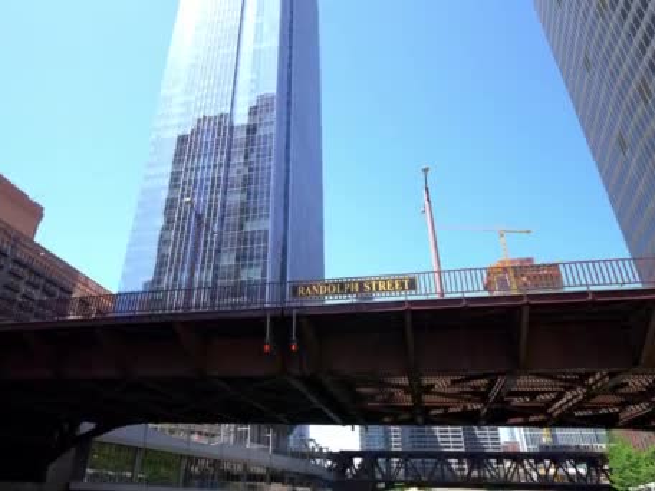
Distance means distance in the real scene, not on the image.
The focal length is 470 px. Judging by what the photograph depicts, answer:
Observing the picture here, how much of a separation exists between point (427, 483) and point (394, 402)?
5510 centimetres

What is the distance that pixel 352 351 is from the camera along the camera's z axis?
1772 cm

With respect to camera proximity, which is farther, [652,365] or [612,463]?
[612,463]

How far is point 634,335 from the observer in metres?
16.2

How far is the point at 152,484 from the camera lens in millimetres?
44660

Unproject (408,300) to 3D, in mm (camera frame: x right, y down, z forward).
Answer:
(2705, 1876, 16344)

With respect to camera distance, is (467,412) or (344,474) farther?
(344,474)

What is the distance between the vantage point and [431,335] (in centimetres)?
1767

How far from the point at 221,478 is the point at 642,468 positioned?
5334 centimetres

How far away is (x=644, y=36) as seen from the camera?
65.5 m

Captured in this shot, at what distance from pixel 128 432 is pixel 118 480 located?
12.7 feet

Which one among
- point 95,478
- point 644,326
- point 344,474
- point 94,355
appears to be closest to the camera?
point 644,326

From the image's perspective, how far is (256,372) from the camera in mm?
17969

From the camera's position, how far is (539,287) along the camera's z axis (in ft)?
52.9

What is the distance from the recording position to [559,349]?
55.1 ft

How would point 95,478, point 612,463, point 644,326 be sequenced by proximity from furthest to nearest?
point 612,463 → point 95,478 → point 644,326

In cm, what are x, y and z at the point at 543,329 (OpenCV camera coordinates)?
(743, 291, 1712)

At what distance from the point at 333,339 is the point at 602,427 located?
19.2 meters

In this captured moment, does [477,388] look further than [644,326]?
Yes

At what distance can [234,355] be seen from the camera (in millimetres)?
18498

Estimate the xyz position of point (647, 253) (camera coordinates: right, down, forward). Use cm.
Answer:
(4853, 121, 7688)

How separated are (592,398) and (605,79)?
74121mm

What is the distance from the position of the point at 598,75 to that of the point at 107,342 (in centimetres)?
8900
